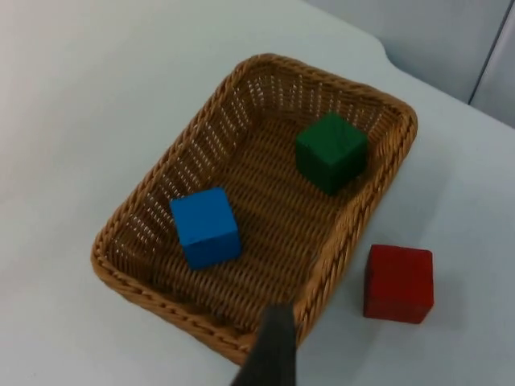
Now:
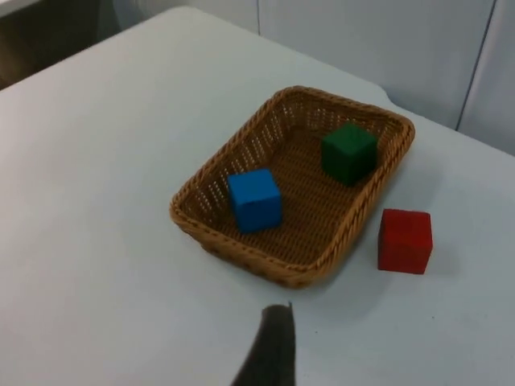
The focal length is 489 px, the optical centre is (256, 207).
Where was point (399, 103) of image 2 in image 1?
[400, 63]
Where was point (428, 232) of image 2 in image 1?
[429, 280]
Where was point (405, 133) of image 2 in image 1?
[405, 129]
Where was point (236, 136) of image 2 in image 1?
[184, 135]
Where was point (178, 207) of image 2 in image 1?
[102, 252]
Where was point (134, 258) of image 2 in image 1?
[59, 303]
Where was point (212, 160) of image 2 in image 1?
[151, 175]
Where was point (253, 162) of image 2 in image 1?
[209, 164]
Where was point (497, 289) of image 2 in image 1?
[512, 345]
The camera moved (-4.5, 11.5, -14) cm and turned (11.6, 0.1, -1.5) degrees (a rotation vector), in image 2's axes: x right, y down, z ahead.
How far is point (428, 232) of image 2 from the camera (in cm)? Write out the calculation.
In image 1: (429, 280)
Lens distortion: small
Without the rotation = (429, 280) rotated by (-11.6, -0.1, 1.5) degrees = (434, 391)
Parallax in y = 391 - 232 = 159 px
Pixels from centre = 391 - 207 = 184 px
Depth = (focal length × move down - pixels from centre × move ahead) / parallax = (489 × 11.5 - 184 × (-14)) / 159 = (5623.5 - (-2576)) / 159 = 8199.5 / 159 = 51.6 cm
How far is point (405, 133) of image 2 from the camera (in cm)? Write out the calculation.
In image 1: (405, 129)
Lens distortion: small
Without the rotation = (405, 129) rotated by (-11.6, -0.1, 1.5) degrees = (403, 233)
Parallax in y = 233 - 133 = 100 px
Pixels from centre = 233 - 207 = 26 px
Depth = (focal length × move down - pixels from centre × move ahead) / parallax = (489 × 11.5 - 26 × (-14)) / 100 = (5623.5 - (-364)) / 100 = 5987.5 / 100 = 59.9 cm
